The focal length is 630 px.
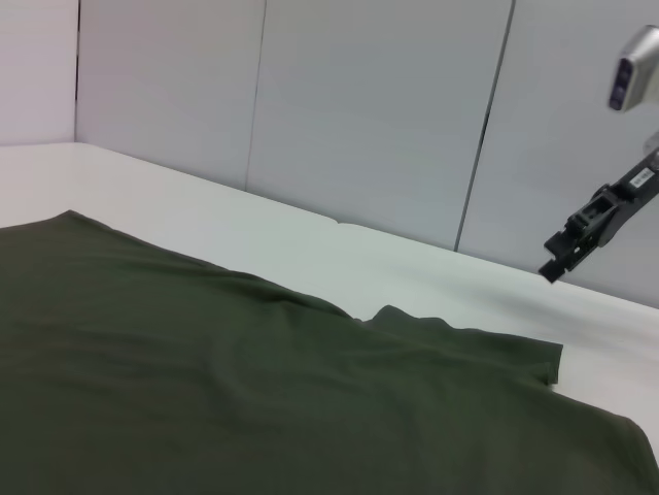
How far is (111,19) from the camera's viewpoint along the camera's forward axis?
1.147m

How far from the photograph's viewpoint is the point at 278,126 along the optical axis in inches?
40.46

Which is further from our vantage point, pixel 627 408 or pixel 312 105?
pixel 312 105

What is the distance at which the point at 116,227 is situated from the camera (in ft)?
2.606

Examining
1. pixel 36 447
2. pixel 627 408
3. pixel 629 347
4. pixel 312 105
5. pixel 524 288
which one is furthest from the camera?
pixel 312 105

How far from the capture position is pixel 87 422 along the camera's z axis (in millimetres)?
411

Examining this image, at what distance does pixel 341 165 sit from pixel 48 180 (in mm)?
440

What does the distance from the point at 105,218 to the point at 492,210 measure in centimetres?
53.0

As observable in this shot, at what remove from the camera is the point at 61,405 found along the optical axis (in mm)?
424

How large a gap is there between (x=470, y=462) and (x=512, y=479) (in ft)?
0.094

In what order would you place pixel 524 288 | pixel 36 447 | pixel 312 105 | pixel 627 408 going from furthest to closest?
1. pixel 312 105
2. pixel 524 288
3. pixel 627 408
4. pixel 36 447

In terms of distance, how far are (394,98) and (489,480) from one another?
631 millimetres

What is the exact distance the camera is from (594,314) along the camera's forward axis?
76.5cm

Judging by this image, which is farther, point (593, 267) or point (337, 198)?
point (337, 198)

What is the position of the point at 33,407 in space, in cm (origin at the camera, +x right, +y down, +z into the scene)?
(-19.1, 10.2, 41.8)

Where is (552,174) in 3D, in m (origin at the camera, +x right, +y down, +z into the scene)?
(0.309, -0.105, 0.851)

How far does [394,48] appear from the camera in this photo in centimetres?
90.9

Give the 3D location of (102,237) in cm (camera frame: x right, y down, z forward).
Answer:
(-26.1, -1.8, 74.9)

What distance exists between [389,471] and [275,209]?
636 millimetres

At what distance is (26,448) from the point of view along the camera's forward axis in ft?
1.243

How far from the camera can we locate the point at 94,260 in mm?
677

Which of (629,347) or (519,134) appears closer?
(629,347)

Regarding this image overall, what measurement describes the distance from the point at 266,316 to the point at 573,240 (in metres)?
0.325
